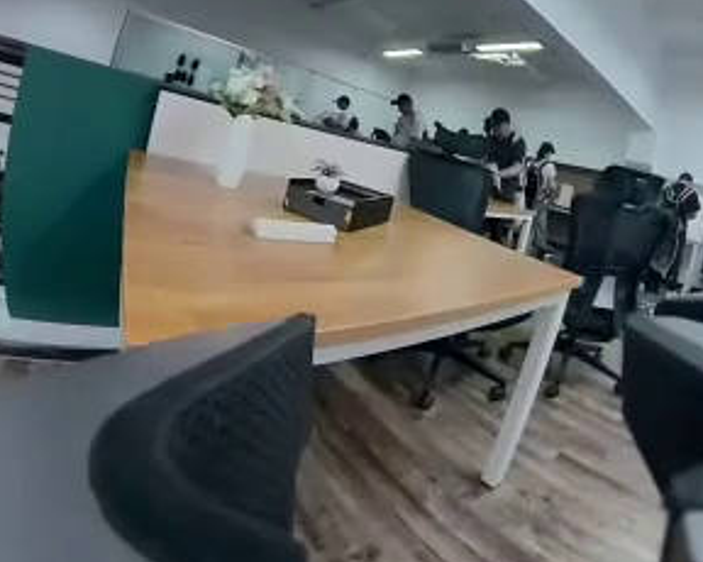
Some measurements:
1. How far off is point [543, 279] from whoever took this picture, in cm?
Roughly 83.4 centimeters.
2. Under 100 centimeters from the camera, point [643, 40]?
No
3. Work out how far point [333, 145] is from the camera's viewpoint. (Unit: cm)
Approximately 145.3 centimeters.
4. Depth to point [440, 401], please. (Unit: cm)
Maybe 163.0 centimeters.
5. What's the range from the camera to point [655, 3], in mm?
Close to 2353 millimeters.
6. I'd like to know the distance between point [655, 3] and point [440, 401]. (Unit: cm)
Close to 461.2 centimeters.
